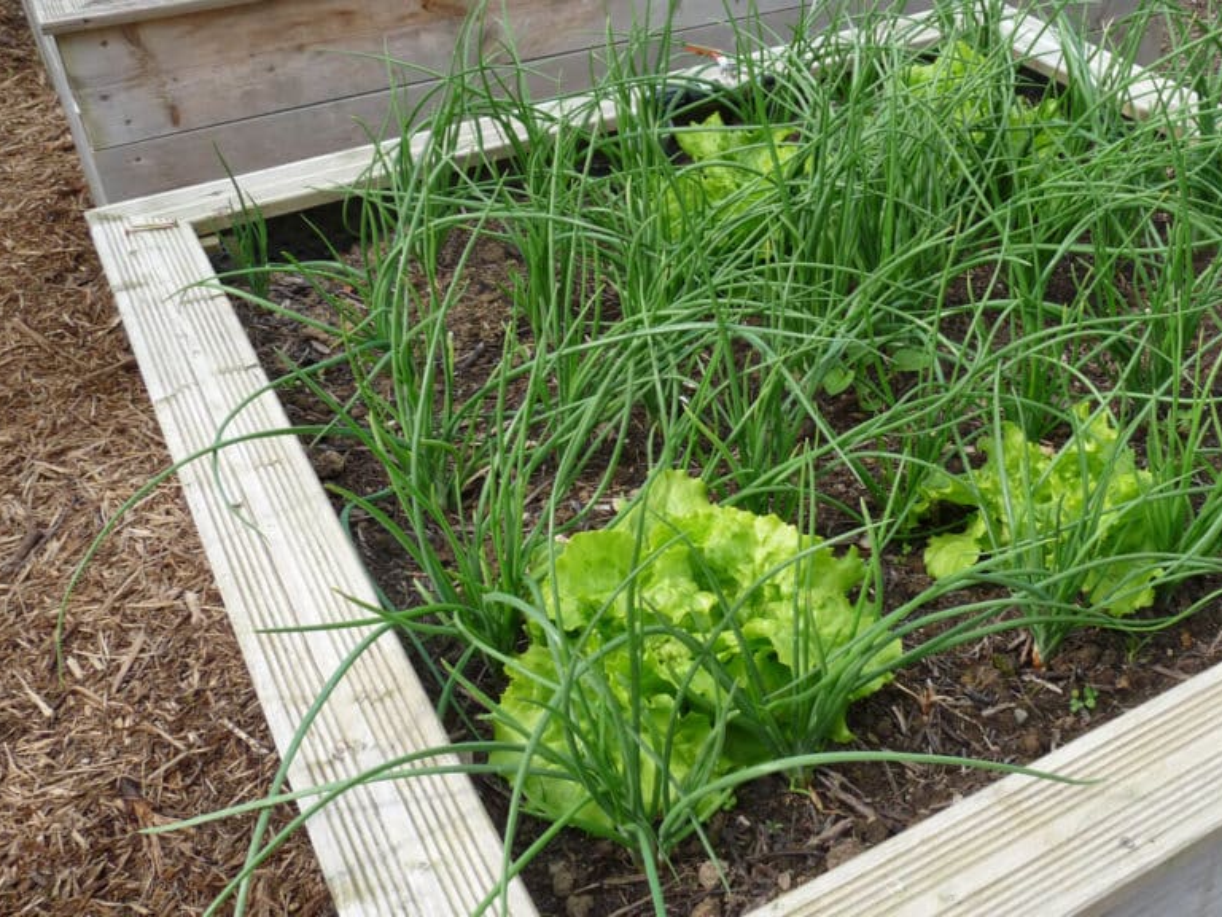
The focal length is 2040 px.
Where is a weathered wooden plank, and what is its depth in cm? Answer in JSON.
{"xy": [298, 589], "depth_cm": 156.7}
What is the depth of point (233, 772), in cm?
207.8
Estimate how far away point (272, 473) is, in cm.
168.9
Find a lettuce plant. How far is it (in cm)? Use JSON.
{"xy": [681, 655], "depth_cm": 149.1}
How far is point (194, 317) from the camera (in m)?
1.892
